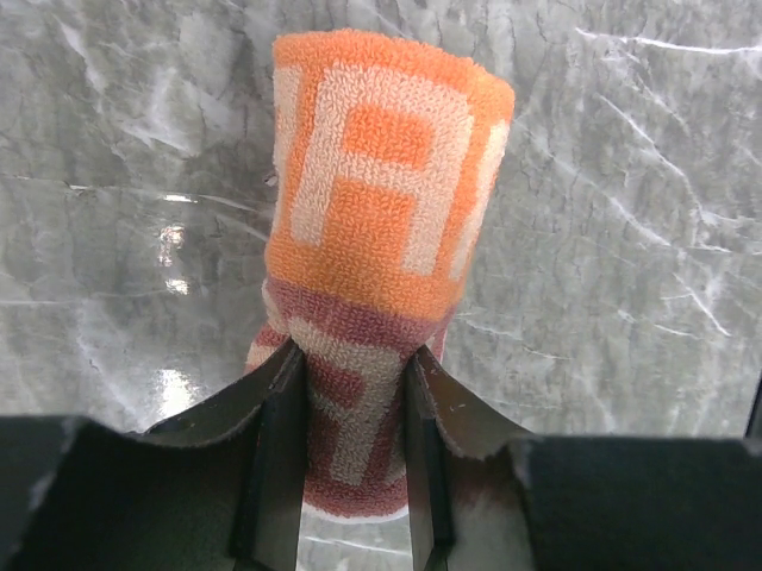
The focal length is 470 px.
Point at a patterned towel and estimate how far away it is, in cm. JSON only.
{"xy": [393, 125], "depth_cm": 9.9}
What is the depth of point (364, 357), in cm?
11.7
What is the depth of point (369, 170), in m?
0.10
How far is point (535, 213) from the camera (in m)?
0.18
